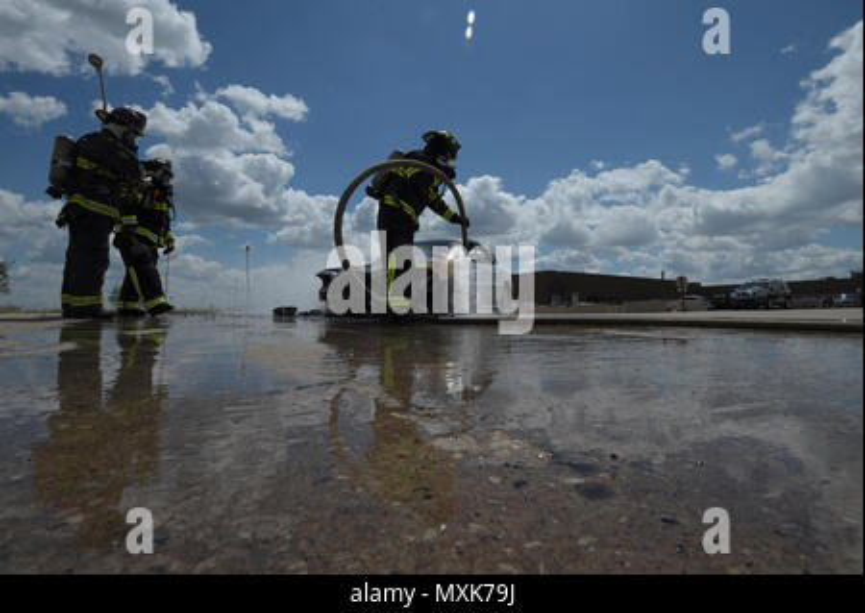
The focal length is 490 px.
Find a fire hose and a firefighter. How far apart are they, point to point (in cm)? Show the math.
Fire hose: pixel (387, 168), depth ≈ 457.1 cm
Firefighter: pixel (98, 206), depth ≈ 475.5 cm
Difference in the image plane ≈ 282.9 cm
Depth difference = 475.5 − 457.1 = 18.4 cm
Total distance = √(difference in the image plane² + depth difference²) = √(282.9² + 18.4²) = 283.5 cm
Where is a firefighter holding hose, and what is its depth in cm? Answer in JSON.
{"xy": [414, 196], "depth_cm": 470.7}
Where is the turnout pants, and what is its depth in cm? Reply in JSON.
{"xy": [85, 264], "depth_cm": 477.0}
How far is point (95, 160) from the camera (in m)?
4.736
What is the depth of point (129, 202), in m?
5.078
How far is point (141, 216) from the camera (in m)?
5.119
